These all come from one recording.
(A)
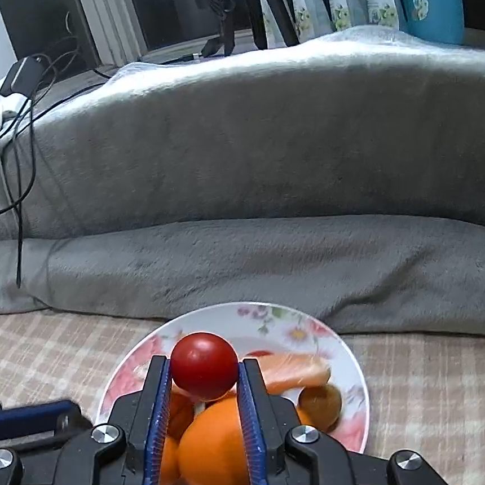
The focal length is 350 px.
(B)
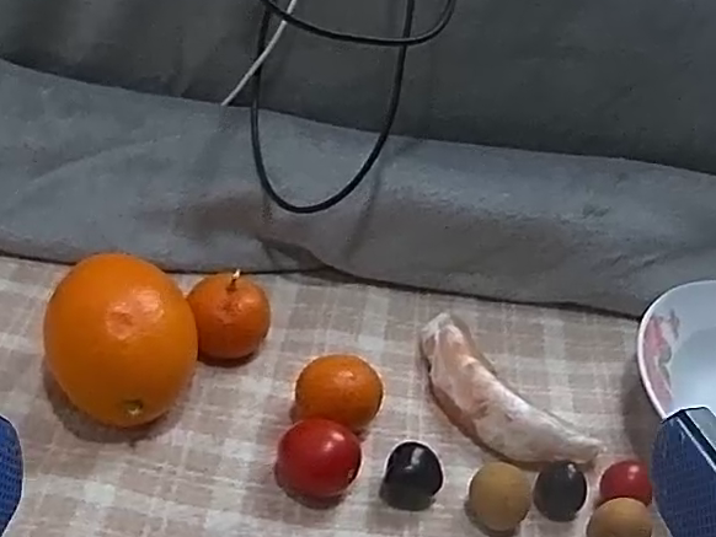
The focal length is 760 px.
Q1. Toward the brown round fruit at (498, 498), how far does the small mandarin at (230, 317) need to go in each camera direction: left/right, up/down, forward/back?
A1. 0.110 m to the right, 0.064 m down and 0.058 m back

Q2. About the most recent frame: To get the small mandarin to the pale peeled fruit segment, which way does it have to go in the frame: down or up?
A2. Down

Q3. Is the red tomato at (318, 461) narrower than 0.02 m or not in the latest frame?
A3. No

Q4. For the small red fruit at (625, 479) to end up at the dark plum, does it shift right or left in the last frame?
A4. Left

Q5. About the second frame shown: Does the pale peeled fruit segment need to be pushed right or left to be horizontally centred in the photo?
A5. Left

